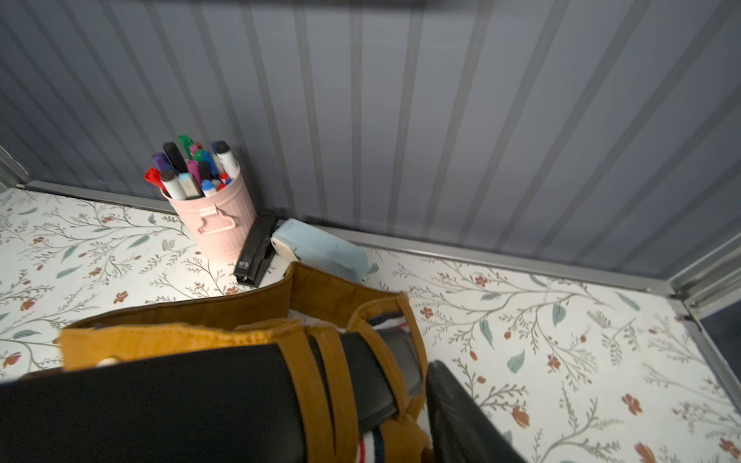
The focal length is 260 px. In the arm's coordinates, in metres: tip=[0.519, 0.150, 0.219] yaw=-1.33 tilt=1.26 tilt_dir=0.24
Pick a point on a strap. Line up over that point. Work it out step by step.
Strap: at (325, 333)
Where the gripper would land: (355, 457)
Offset right in the image ~ -0.012 m
Offset up in the image ~ 0.005 m
Image right, in the arm's axes = (cos(yaw), sin(yaw)) = (cos(-1.33), sin(-1.33)) = (0.238, -0.971)
Image up, in the arm's axes = (-sin(yaw), cos(yaw)) = (0.971, 0.238)
Move = offset right * image right + offset up * image up = -0.012 * (0.238, -0.971) + 0.005 * (0.971, 0.238) = (0.002, 0.013) m
New position = tip + move = (0.519, 0.150) + (0.002, 0.013) = (0.521, 0.163) m
Length of the move = sqrt(0.002**2 + 0.013**2) = 0.013 m
Lined up to begin with (within 0.02 m)? 0.013 < 0.02, so yes
